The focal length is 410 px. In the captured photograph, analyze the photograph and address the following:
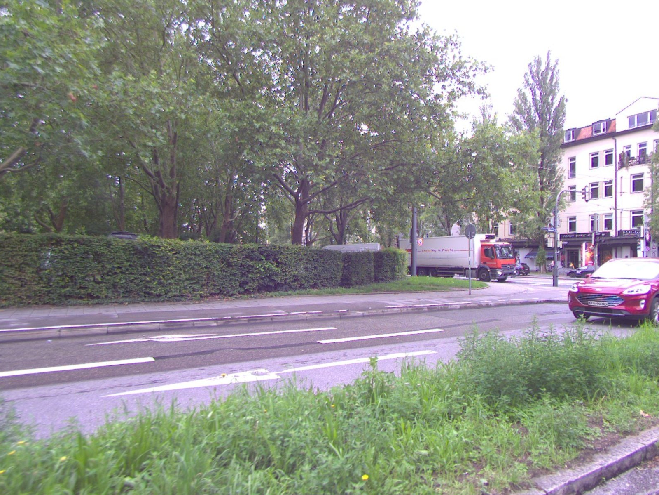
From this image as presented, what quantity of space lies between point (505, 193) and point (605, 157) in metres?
56.2

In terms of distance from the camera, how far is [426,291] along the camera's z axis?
54.4 ft

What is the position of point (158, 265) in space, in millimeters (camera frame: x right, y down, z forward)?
(-5116, 522, 12046)

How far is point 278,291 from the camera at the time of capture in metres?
14.4

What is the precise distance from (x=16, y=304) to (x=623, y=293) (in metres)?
15.0

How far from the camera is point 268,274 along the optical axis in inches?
581

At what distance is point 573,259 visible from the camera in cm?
6240

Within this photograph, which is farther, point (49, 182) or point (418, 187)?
point (49, 182)

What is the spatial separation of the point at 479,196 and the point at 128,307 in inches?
515

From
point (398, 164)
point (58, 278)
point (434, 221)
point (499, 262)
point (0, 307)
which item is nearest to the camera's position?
point (0, 307)

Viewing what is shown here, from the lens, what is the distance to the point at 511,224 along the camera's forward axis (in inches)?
2309

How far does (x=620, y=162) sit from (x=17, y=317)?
2498 inches

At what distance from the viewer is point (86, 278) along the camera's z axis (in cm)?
1111

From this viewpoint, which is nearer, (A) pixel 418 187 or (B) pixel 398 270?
(A) pixel 418 187

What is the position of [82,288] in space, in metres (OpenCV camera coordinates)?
(-6.81, 1.09, 11.06)

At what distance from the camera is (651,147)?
43.3 m

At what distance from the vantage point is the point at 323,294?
47.2 feet

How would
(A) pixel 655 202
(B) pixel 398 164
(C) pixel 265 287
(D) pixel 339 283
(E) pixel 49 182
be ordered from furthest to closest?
(A) pixel 655 202 > (E) pixel 49 182 > (B) pixel 398 164 > (D) pixel 339 283 > (C) pixel 265 287

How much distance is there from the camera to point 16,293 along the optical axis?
1030 centimetres

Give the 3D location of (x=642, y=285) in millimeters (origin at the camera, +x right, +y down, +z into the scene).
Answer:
(7632, 896, 10018)

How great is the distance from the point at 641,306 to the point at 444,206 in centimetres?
926

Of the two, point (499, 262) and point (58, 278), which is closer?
point (58, 278)

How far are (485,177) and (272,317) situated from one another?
39.7ft
